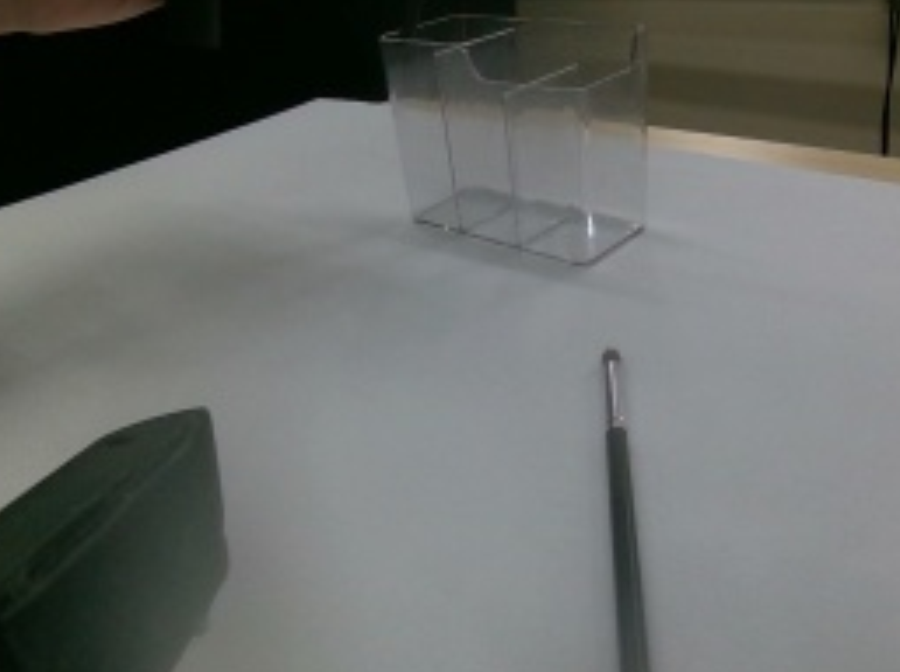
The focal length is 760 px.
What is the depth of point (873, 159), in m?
0.515
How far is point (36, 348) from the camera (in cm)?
35.5
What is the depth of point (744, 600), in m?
0.203
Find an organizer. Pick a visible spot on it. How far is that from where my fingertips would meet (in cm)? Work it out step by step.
Where the fingertips would meet: pixel (580, 428), depth ≈ 11.2 cm
Organizer: pixel (523, 131), depth ≈ 34.9 cm
Forward = object depth - fingertip depth = 34.9 - 11.2 = 23.7 cm
Right of the fingertips ≈ -0.7 cm
Down from the fingertips ≈ -12.3 cm
Distance = sqrt(forward^2 + right^2 + down^2) = sqrt(23.7^2 + (-0.7)^2 + (-12.3)^2) = 26.7 cm
